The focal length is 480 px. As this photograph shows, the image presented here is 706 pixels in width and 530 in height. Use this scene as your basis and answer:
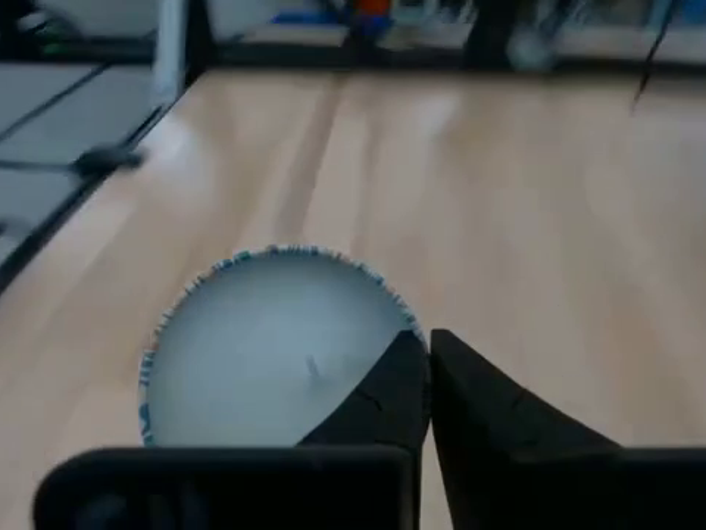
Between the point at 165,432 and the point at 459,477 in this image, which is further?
the point at 165,432

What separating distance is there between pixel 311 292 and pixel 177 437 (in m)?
0.042

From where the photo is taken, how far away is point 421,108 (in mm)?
523

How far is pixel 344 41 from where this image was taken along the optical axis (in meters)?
0.631

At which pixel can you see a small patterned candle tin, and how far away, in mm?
[271,346], 108 mm

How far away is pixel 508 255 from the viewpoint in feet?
1.119

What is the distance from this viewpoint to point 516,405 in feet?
0.223

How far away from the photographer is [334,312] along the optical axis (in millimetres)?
110

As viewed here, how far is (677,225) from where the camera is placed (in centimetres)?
36.0

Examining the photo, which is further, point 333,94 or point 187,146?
point 333,94

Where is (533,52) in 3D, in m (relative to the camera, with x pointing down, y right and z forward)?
(-0.264, 0.224, 0.579)

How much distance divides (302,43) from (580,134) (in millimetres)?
378

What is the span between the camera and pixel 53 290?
331 mm

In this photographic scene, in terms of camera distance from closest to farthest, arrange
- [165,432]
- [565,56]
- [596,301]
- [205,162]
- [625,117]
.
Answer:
[165,432] → [596,301] → [205,162] → [625,117] → [565,56]

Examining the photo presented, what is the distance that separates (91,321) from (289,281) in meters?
0.252

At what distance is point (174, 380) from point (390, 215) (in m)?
0.291

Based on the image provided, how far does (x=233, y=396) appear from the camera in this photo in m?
0.104

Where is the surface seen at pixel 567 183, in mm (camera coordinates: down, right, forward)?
(-71, 187, 407)
